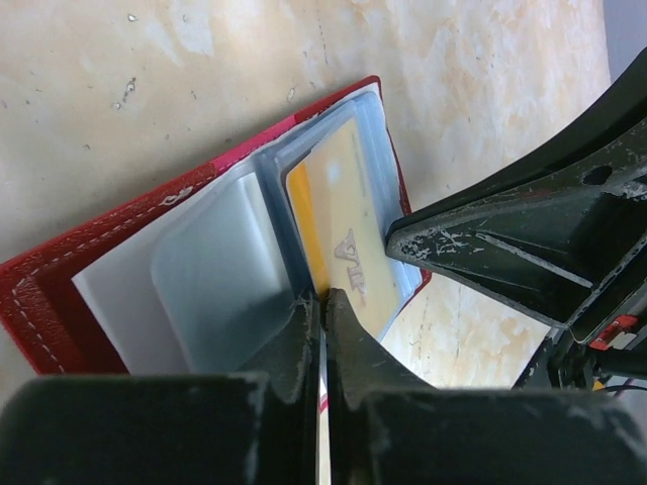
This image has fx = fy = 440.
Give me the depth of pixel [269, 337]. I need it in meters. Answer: 0.141 m
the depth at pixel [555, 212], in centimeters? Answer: 16.4 cm
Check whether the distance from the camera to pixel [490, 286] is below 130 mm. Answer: no
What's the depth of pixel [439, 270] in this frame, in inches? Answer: 7.3 in
